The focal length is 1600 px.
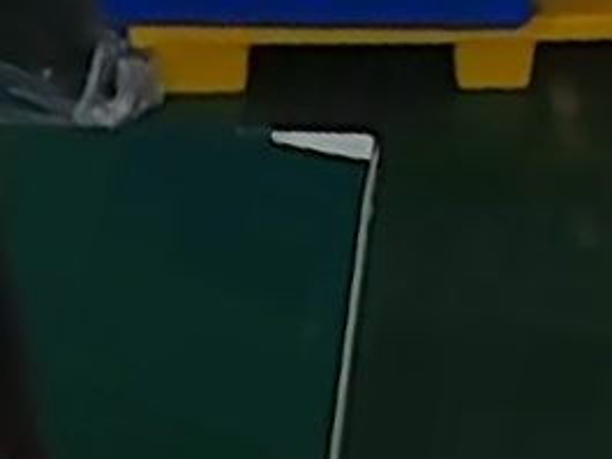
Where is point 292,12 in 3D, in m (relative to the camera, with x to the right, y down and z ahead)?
(-0.020, -0.312, 2.281)

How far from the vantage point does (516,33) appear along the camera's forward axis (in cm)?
228.0

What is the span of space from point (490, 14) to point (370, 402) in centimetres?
65.8

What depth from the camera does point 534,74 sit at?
2338mm

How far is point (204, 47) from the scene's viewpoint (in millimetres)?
2282

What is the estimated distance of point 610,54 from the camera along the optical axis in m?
2.317

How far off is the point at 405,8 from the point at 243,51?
0.784ft

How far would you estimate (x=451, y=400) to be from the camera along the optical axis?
193.1 centimetres

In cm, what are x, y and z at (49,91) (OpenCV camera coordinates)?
(-35.8, -19.4, 222.5)

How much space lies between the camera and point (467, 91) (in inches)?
92.10

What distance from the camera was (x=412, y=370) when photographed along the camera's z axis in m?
1.893

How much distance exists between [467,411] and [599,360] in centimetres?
17.1

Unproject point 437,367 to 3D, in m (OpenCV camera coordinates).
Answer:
(0.156, 0.164, 1.904)

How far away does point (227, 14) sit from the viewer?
2310mm

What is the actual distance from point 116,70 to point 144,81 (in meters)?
0.045

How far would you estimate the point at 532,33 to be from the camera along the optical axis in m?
2.279
